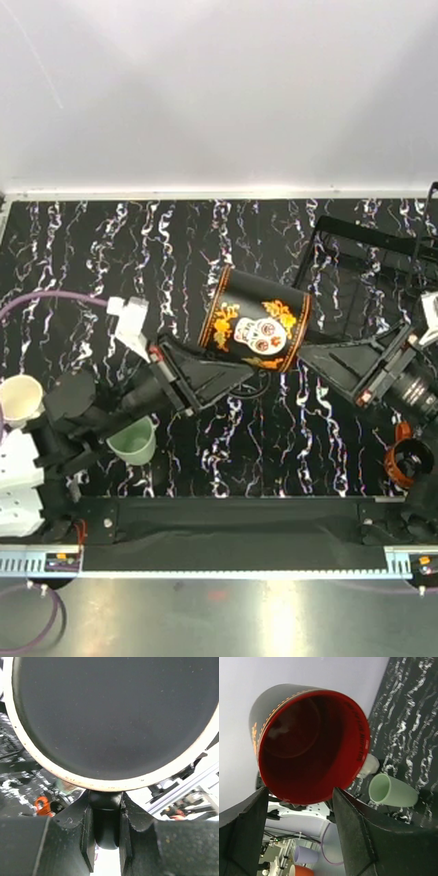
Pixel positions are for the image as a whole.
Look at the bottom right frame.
What's the actual width across the mint-green cup @ [392, 791]? Roughly is fine. Say it as you would aloud. -> Seven centimetres.
